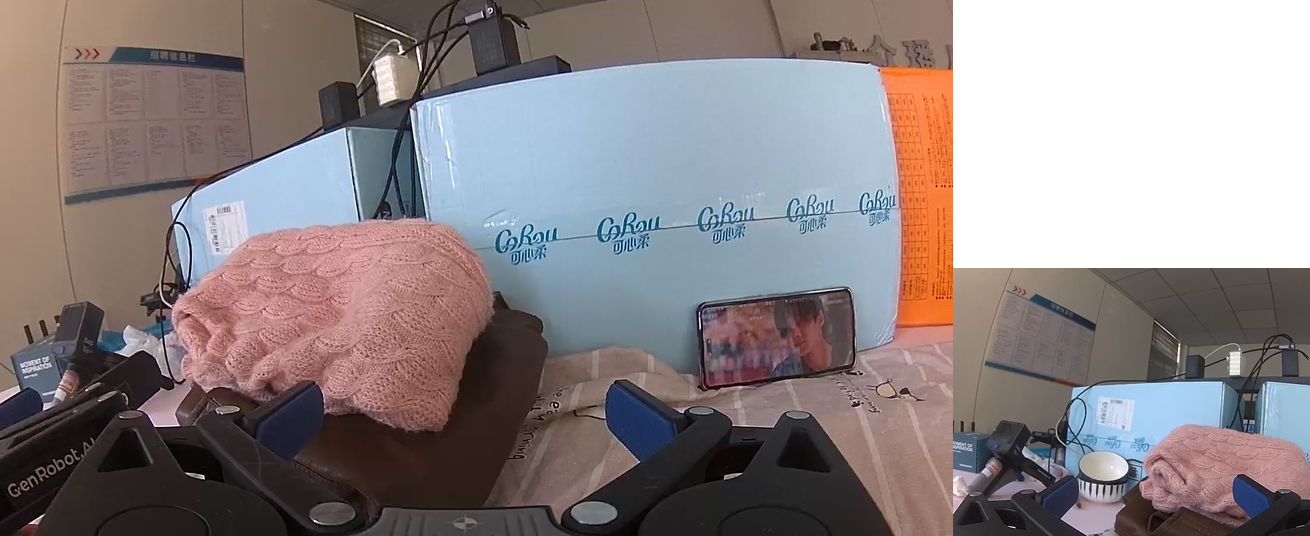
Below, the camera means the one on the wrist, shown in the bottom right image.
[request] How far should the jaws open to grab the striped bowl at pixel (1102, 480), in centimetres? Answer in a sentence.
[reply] To fit around the striped bowl at pixel (1102, 480), the fingers should spread 10.8 centimetres.
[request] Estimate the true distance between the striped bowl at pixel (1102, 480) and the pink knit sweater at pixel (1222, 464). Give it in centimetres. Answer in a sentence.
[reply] The distance of the striped bowl at pixel (1102, 480) from the pink knit sweater at pixel (1222, 464) is about 30.6 centimetres.
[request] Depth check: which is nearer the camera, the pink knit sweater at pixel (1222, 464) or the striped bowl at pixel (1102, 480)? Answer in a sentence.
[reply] Comparing the pink knit sweater at pixel (1222, 464) with the striped bowl at pixel (1102, 480), the nearer to the camera is the pink knit sweater.
